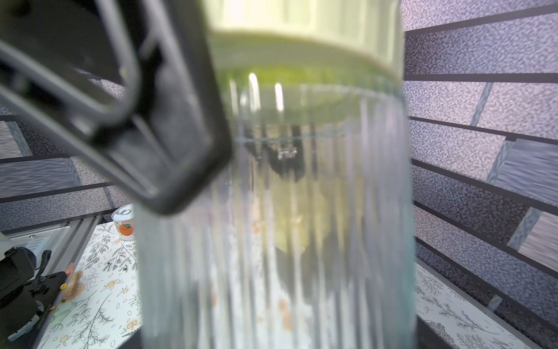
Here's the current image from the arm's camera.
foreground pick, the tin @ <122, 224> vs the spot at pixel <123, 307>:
The spot at pixel <123, 307>.
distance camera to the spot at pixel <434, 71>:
419 mm.
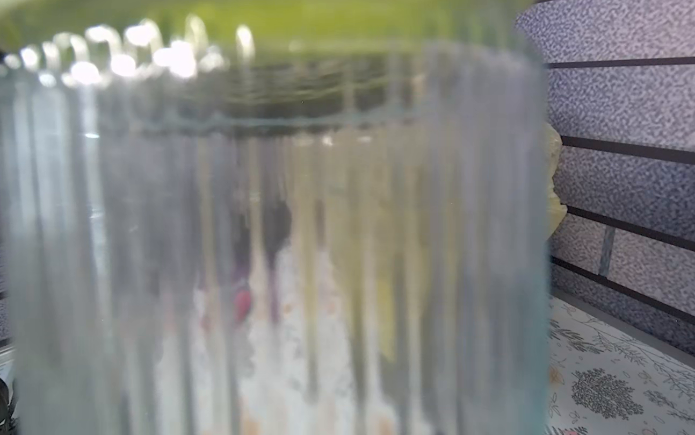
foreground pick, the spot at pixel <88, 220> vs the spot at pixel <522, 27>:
The spot at pixel <88, 220>.
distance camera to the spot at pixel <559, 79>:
530 mm.
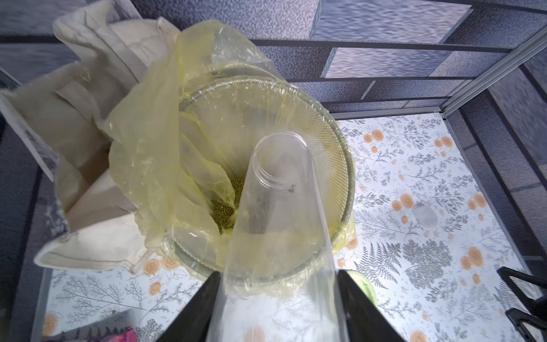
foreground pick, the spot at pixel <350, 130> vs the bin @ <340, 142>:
The bin @ <340, 142>.
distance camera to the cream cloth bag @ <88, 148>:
271 mm.
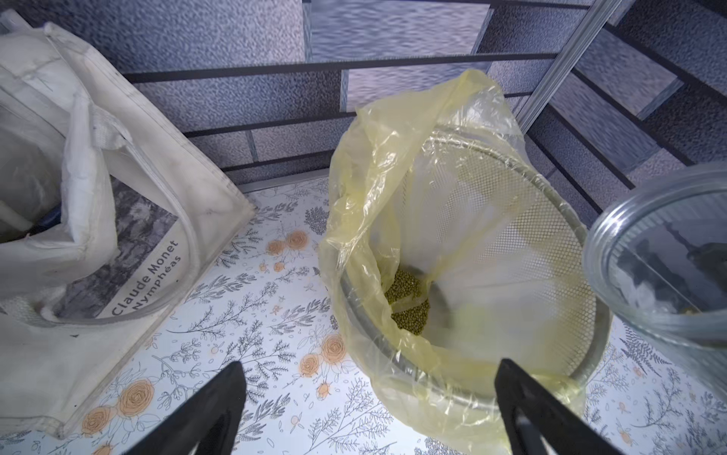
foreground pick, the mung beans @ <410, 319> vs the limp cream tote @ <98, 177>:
The limp cream tote.
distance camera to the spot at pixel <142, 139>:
315 mm.
